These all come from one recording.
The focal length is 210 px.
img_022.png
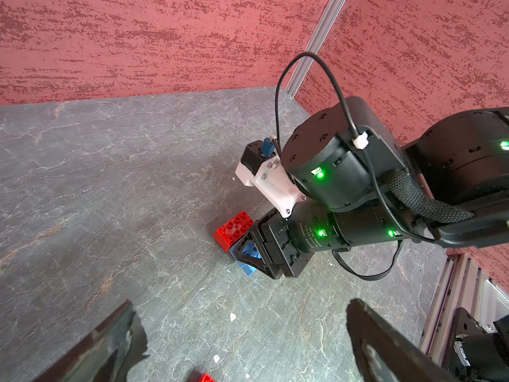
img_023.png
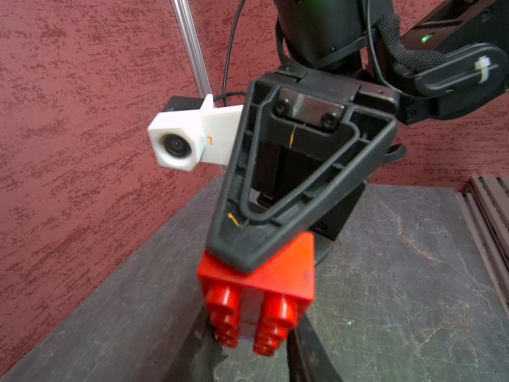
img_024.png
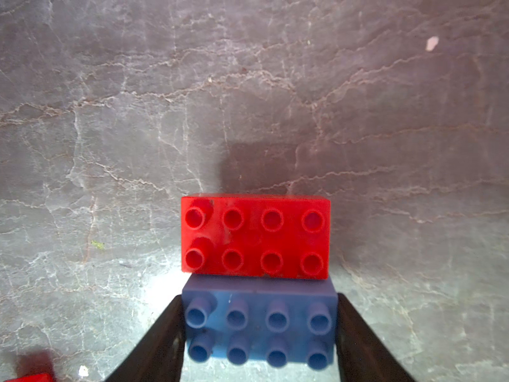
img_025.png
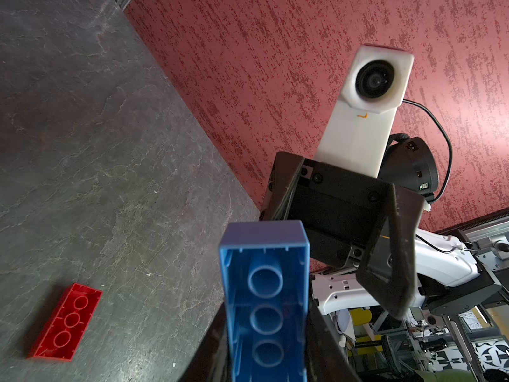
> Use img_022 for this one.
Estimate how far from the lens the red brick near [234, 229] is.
Maybe 33.6 cm.
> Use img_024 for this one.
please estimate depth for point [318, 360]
Roughly 8.5 cm.
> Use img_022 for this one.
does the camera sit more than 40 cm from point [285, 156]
No.
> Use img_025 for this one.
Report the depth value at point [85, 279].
It's 27.9 cm away.
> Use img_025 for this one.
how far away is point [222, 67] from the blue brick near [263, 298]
About 63.0 cm.
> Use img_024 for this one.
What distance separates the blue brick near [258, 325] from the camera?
Close to 8.6 cm.
